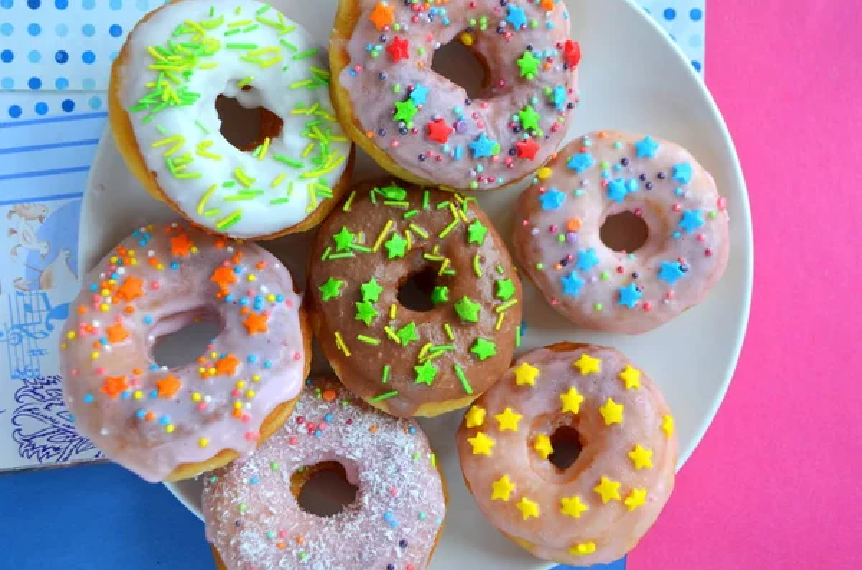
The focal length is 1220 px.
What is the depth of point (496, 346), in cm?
41.6
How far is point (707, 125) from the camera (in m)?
0.438
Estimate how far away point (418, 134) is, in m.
0.394
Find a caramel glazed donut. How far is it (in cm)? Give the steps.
Pixel: (201, 386)
Edge pixels: (107, 455), (259, 249)
Size in pixels = √((259 - 107)² + (455 - 249)²) = 256 px
Real size ≈ 8.5 cm
Depth = focal length × real size / size in pixels = 1220 × 8.5 / 256 = 40.5 cm
